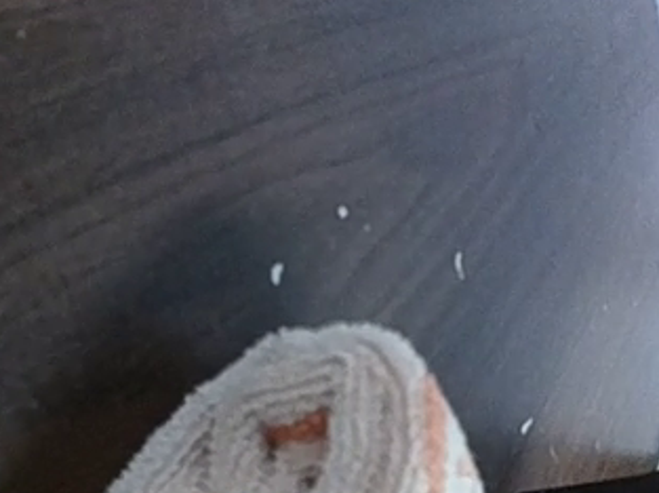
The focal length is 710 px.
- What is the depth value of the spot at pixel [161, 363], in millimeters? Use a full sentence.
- Measured from the camera, the spot at pixel [161, 363] is 93 mm away.
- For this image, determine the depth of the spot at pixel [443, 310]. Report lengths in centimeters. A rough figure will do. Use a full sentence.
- From the viewpoint of this photo, the spot at pixel [443, 310] is 16 cm away.
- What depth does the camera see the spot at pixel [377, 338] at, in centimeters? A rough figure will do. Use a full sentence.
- Along the camera's viewing axis, the spot at pixel [377, 338] is 9 cm out.
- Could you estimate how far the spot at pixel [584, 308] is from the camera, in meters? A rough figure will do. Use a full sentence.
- From the lens, the spot at pixel [584, 308] is about 0.26 m away.
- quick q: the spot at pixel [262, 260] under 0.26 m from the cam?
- yes
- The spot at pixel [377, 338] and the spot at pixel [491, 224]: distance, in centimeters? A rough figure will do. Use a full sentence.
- The distance of the spot at pixel [377, 338] from the spot at pixel [491, 224] is about 11 cm.
